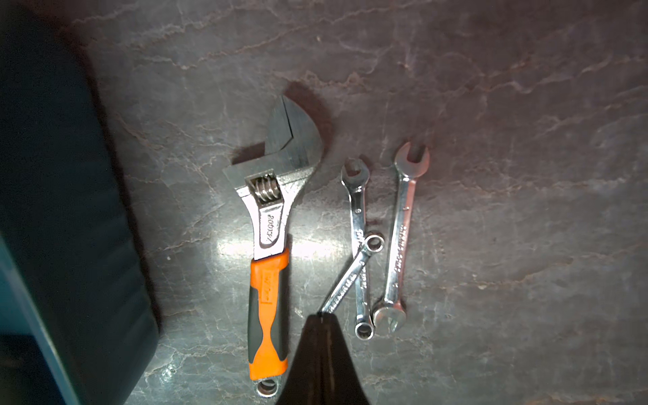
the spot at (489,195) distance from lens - 5.5 inches
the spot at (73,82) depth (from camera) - 4.4 inches
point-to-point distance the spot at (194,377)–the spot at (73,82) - 8.0 inches
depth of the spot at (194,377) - 7.3 inches
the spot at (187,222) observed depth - 5.8 inches
